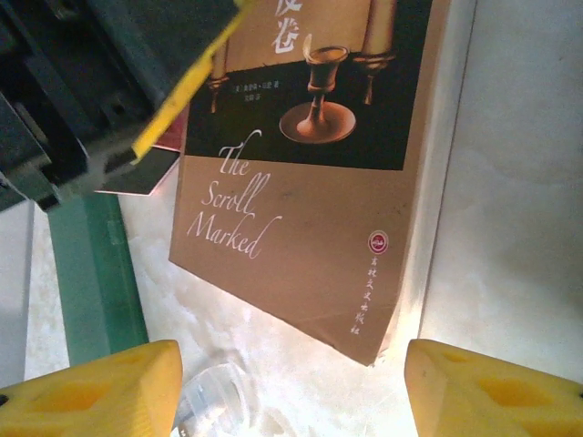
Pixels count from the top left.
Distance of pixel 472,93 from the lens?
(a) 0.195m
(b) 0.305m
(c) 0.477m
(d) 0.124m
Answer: d
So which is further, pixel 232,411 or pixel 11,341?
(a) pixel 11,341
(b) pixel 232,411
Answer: a
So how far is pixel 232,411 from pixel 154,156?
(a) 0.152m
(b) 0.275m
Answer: a
